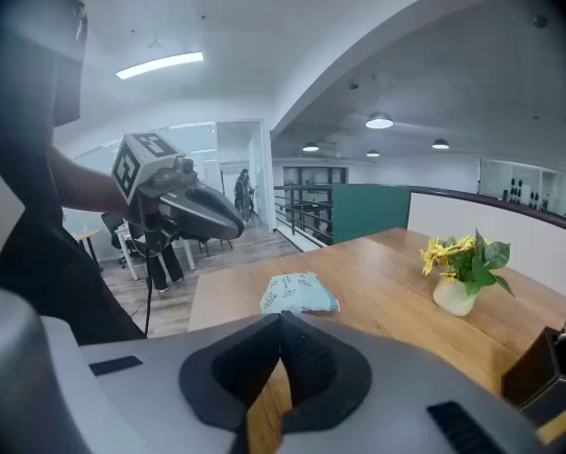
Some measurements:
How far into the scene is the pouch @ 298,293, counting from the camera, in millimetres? ~263 millimetres
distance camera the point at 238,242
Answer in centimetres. ~301.2 centimetres
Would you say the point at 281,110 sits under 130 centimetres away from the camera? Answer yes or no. no
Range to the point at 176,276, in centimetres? ~166.7 centimetres
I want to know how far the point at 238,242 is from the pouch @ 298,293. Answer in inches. ~114.2 inches
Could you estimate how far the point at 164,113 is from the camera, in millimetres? ~2129 millimetres
